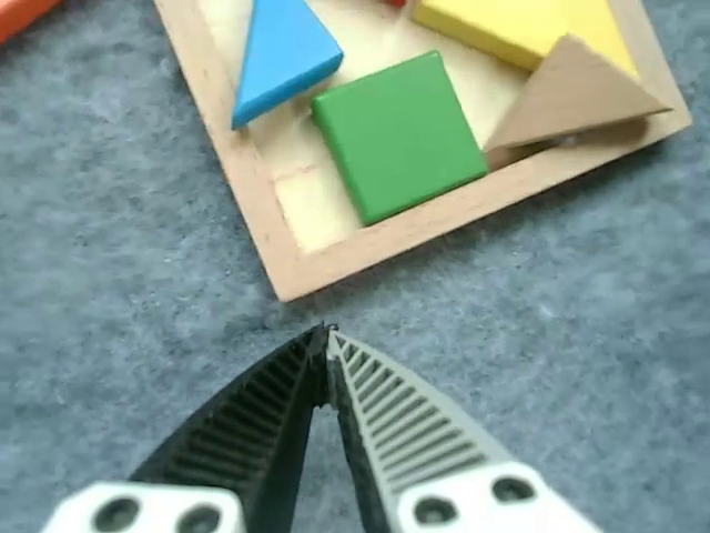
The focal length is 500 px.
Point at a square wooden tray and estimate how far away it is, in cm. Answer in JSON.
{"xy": [300, 269], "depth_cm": 12.2}
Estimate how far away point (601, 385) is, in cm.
13.6
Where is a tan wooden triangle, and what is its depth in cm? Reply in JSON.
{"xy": [575, 93], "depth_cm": 12.7}
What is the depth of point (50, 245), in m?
0.12
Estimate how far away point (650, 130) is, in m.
0.13
